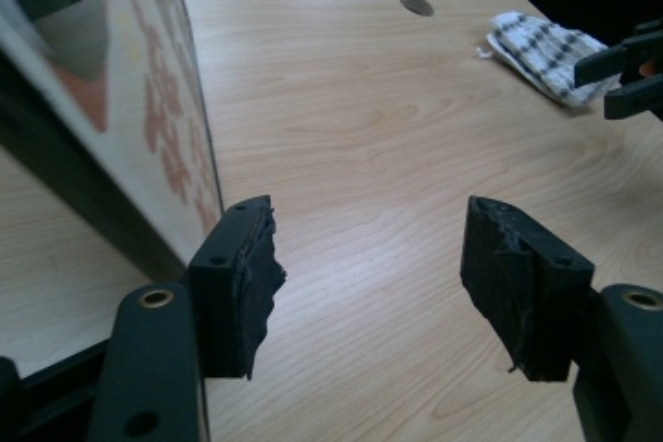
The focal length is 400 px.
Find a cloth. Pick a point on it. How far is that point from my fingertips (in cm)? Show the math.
Where the fingertips would meet: pixel (365, 228), depth ≈ 11.2 cm
Cloth: pixel (542, 48), depth ≈ 47.2 cm
Forward = object depth − fingertip depth = 47.2 − 11.2 = 36.0 cm
Right of the fingertips ≈ 24.3 cm
Down from the fingertips ≈ -20.7 cm
Total distance = √(forward² + right² + down²) = √(36.0² + 24.3² + (-20.7)²) = 48.1 cm
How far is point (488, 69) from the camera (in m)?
0.47
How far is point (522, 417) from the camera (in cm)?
24.6
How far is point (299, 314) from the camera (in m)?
0.24
